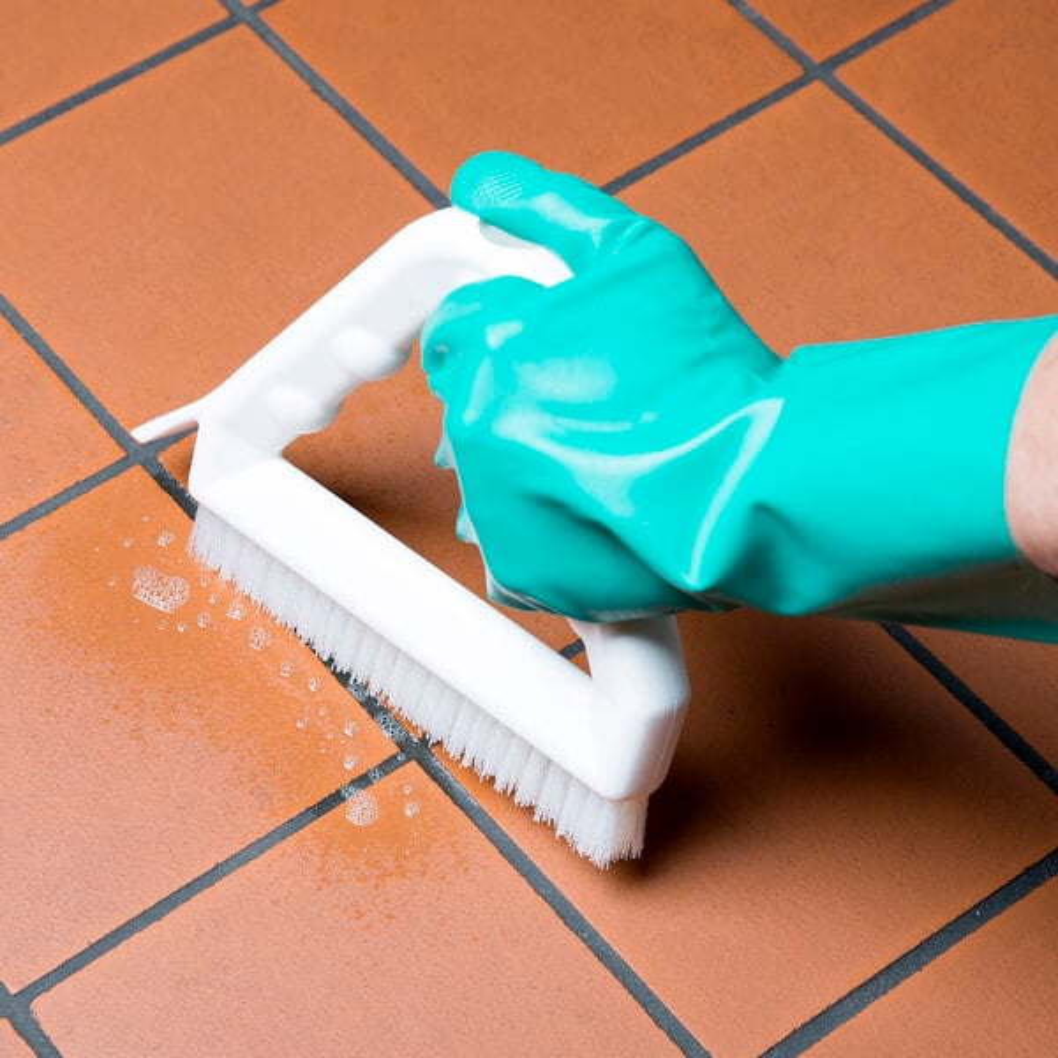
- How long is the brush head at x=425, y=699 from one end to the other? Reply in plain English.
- It's 7.5 inches long.
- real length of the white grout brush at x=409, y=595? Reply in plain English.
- Maybe 8.3 inches.
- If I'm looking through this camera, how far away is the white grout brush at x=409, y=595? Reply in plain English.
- I'd estimate 36.9 inches.
